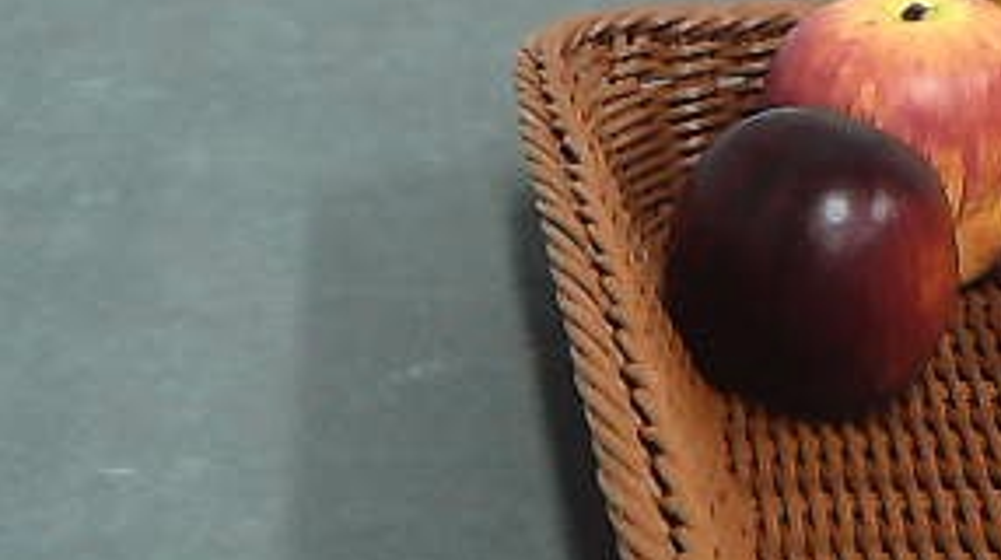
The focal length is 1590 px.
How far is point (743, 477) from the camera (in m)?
0.34
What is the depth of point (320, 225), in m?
0.47
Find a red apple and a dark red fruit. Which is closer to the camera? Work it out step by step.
Red apple: pixel (943, 64), depth ≈ 36.5 cm
Dark red fruit: pixel (810, 257), depth ≈ 33.0 cm
Depths: 33.0 < 36.5
Closer to the camera: dark red fruit
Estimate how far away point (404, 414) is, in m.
0.39
